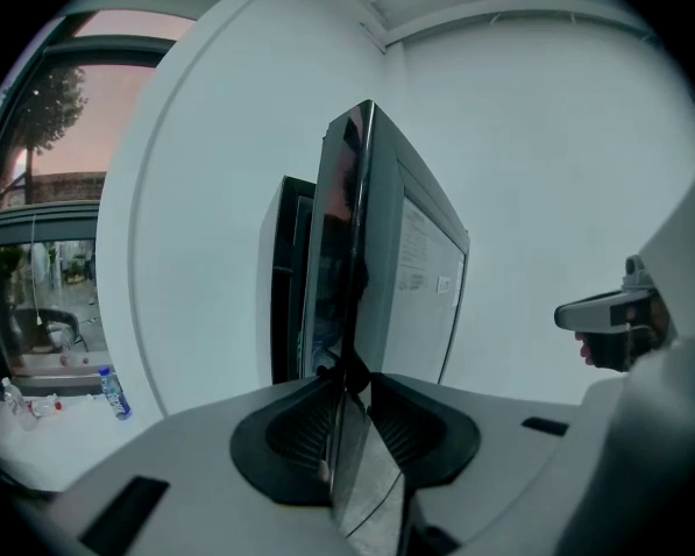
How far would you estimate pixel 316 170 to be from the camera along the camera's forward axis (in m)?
0.56

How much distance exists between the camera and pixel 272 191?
0.48 meters

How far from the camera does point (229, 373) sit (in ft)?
1.45

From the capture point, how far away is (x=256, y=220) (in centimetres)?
46.3

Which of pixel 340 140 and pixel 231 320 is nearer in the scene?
pixel 340 140

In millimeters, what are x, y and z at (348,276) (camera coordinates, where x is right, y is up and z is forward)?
(1, 1, 96)

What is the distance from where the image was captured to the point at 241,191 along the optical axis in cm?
42.2

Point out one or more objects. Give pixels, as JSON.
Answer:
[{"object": "door", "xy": [362, 265]}]

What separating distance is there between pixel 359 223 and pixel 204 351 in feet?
1.85

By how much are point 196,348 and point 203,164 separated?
1.641 ft

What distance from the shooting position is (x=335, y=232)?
0.10 meters

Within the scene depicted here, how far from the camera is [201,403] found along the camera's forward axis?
14.86 inches

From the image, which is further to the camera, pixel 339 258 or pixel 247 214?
pixel 247 214

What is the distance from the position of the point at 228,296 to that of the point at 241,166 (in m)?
0.37

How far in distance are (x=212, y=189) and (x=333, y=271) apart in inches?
19.66

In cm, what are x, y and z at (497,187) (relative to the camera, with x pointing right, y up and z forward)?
(60.0, 36.8, 53.8)

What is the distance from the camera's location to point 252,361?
485 millimetres

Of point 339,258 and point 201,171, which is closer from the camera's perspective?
point 339,258
